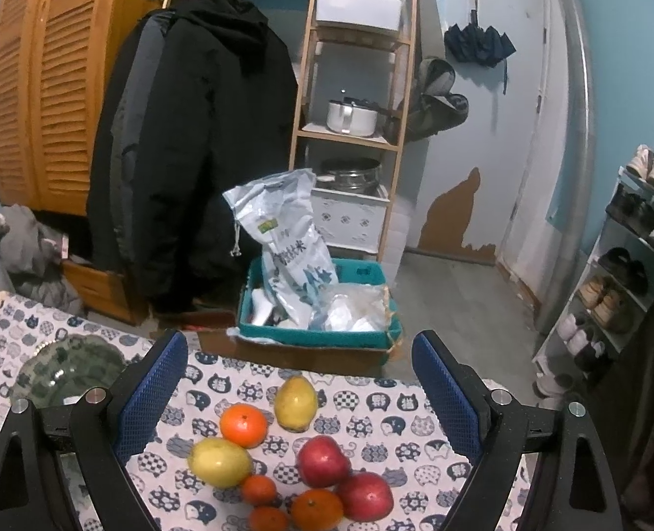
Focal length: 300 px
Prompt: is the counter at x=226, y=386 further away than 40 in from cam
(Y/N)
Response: N.

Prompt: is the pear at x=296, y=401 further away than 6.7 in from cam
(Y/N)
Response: Y.

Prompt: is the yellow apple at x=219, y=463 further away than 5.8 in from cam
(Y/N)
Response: Y.

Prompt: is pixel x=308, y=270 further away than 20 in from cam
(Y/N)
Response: Y.

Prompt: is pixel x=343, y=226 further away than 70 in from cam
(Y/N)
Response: N.

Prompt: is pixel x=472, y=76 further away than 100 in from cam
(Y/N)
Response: N.

